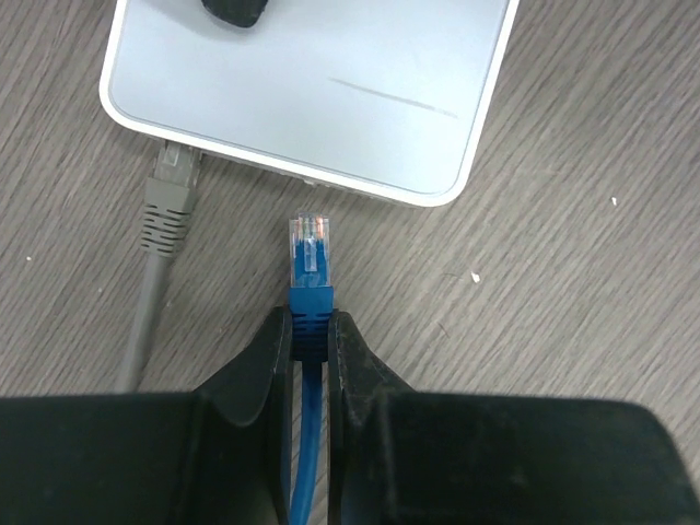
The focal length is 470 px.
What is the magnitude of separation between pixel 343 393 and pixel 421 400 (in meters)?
0.049

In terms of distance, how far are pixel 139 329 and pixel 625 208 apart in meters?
0.161

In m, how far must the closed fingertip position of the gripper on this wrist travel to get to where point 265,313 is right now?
0.015

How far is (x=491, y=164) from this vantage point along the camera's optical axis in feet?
0.498

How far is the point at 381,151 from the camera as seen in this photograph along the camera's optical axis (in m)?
0.128

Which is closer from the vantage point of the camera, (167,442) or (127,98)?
(167,442)

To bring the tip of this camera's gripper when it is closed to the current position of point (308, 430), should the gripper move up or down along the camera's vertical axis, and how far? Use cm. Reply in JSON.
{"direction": "down", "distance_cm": 3.2}

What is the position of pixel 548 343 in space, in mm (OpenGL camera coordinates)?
(64, -27, -158)

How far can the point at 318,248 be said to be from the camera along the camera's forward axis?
13.6 centimetres

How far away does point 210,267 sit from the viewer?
151 mm

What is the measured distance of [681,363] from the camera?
16.1 cm

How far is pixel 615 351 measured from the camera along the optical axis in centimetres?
15.9

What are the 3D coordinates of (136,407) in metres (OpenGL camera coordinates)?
(-0.016, -0.011, -0.033)

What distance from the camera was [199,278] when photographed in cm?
15.1

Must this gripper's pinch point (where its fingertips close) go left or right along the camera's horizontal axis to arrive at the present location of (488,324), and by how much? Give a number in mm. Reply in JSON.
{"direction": "right", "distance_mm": 59}

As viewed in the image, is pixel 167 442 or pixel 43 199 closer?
pixel 167 442

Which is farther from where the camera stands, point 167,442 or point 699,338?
point 699,338

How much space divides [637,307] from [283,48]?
13.6cm

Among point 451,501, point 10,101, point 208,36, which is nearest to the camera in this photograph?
point 451,501

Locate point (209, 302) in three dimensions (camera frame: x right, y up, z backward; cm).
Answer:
(-4.6, -1.3, -15.2)

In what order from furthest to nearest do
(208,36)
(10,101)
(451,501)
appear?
(10,101), (208,36), (451,501)

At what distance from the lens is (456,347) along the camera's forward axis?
0.157 m

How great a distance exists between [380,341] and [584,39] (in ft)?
0.371

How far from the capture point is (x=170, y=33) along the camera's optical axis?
12.2 cm

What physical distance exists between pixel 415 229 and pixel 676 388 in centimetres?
10.1

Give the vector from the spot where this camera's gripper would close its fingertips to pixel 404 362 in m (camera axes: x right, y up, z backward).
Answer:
(0.032, -0.014, -0.008)

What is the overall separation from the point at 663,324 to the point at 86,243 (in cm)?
18.9
